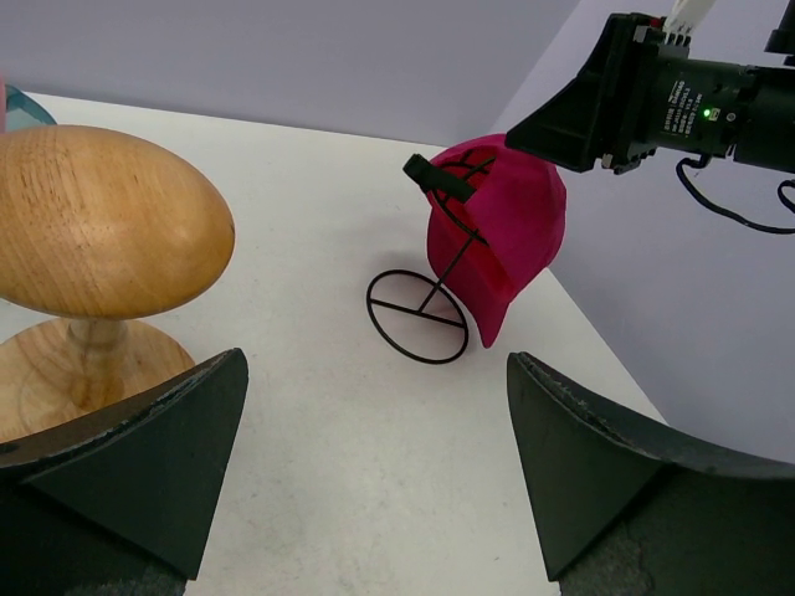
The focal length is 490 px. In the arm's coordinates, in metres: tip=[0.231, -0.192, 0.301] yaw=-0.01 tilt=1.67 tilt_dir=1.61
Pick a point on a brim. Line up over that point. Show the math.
Brim: at (487, 307)
Where the gripper would land: (194, 592)
Offset right in the picture ~ 0.217 m
Offset up in the picture ~ 0.294 m
Picture right, in the arm's axes = (cos(yaw), sin(yaw)) = (cos(-0.01), sin(-0.01)) = (1.000, -0.010)
Picture up, in the arm's axes = (-sin(yaw), cos(yaw)) = (0.010, 1.000)
Move = offset right * picture right + offset up * picture up = 0.217 * (1.000, -0.010) + 0.294 * (0.010, 1.000) = (0.220, 0.292) m
Target = tip + move = (0.231, -0.192) + (0.220, 0.292) = (0.451, 0.100) m
Distance to move = sqrt(0.220**2 + 0.292**2) = 0.366 m
Lined up to begin with (within 0.02 m)? 0.366 >= 0.02, so no
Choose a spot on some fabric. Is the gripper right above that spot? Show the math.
Fabric: at (514, 210)
Where the gripper would land: (194, 592)
Offset right in the picture ~ 0.154 m
Offset up in the picture ~ 0.273 m
Picture right, in the arm's axes = (cos(yaw), sin(yaw)) = (cos(-0.01), sin(-0.01)) = (1.000, -0.010)
Picture up, in the arm's axes = (-sin(yaw), cos(yaw)) = (0.010, 1.000)
Move = offset right * picture right + offset up * picture up = 0.154 * (1.000, -0.010) + 0.273 * (0.010, 1.000) = (0.157, 0.271) m
Target = tip + move = (0.231, -0.192) + (0.157, 0.271) = (0.388, 0.079) m
Distance to move = sqrt(0.157**2 + 0.271**2) = 0.313 m
Lined up (within 0.02 m)? 0.313 >= 0.02, so no
